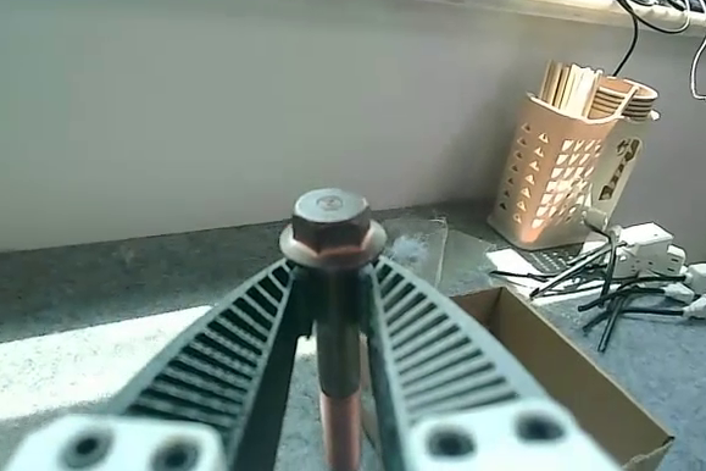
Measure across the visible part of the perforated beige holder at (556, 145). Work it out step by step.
True size ≈ 9.2 cm
Opposite edges: (508, 159), (591, 184)
Apparent size = √((591 − 508)² + (184 − 159)²) = 87 px
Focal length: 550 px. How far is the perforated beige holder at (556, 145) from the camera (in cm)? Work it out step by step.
Depth = focal length × true size ÷ apparent size = 550 × 9.2 ÷ 87 = 58.2 cm
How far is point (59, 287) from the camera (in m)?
0.425
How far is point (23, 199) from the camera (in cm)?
44.1
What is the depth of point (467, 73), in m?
0.602
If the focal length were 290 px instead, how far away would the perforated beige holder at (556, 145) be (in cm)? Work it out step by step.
Depth = focal length × true size ÷ apparent size = 290 × 9.2 ÷ 87 = 30.7 cm
